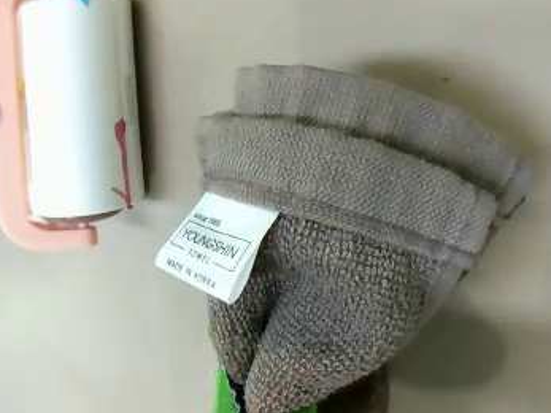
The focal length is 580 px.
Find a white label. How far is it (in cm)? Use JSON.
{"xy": [211, 250], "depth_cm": 13.0}
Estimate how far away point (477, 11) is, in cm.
15.9
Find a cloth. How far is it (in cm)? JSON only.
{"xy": [391, 189], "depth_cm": 11.9}
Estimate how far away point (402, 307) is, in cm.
12.2
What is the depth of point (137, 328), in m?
0.335
